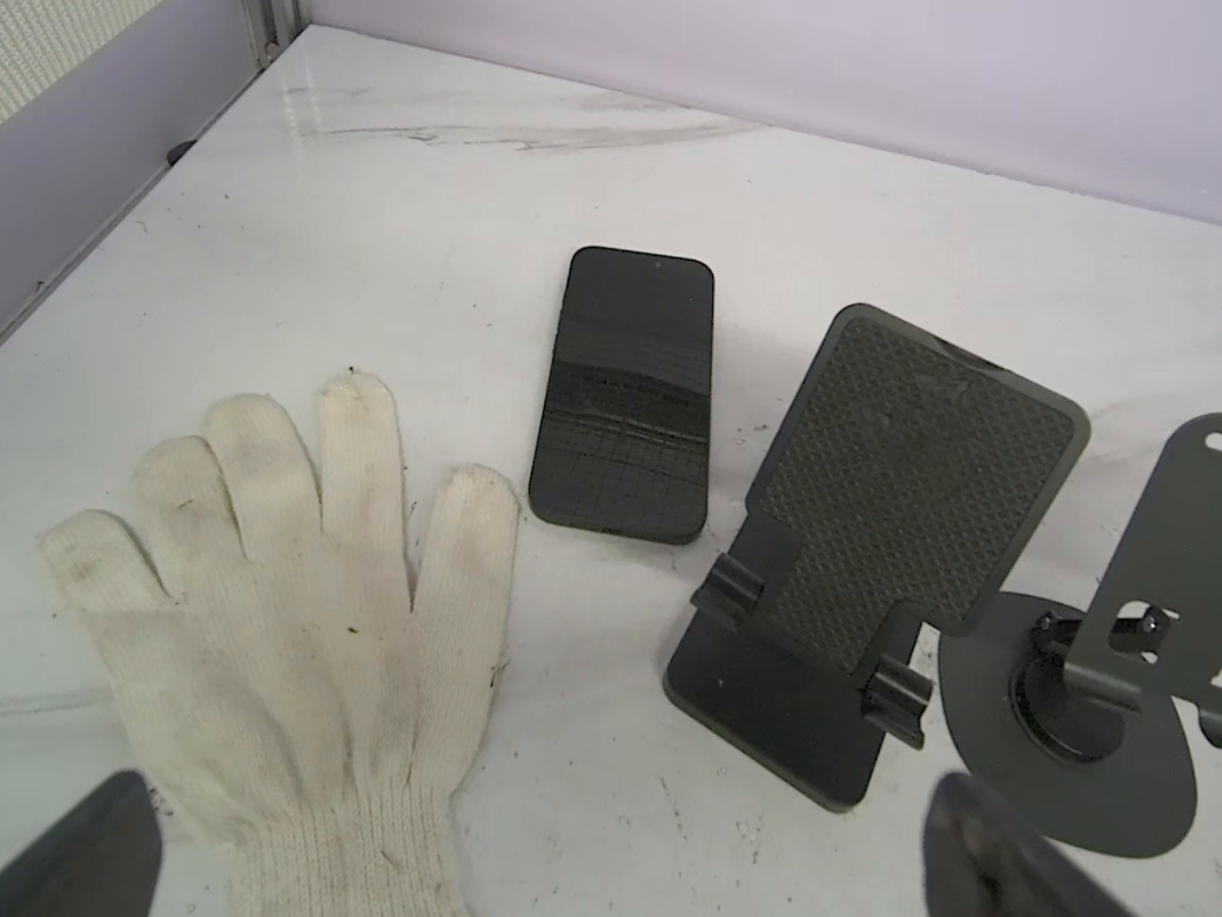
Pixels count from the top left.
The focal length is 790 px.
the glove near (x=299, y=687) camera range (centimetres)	26
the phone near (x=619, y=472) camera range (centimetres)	33
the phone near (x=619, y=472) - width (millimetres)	73
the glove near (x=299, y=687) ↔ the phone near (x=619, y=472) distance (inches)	6
